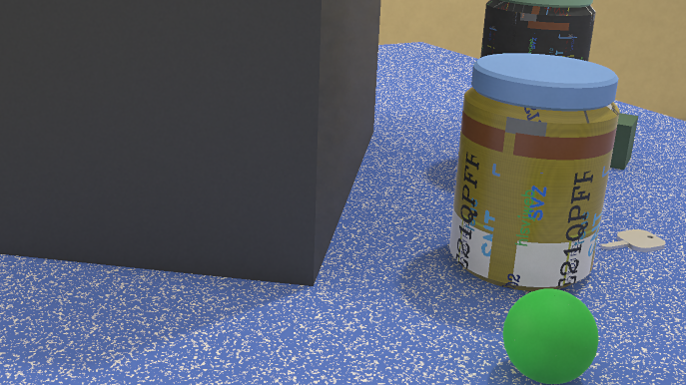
Ranking the surface at x=244, y=7 and the key @ x=636, y=241 by depth, the farther comes out as the key @ x=636, y=241.
In camera coordinates, the surface at x=508, y=112 has a depth of 39 cm.
Measured from the camera, the ball @ x=550, y=336 is 32 cm away.
From the lens, the jar @ x=532, y=169 is about 39 cm away.
The jar @ x=532, y=169 and the key @ x=636, y=241 sit about 14 cm from each other.
Along the camera's viewing axis, the surface at x=523, y=194 is 40 cm out.
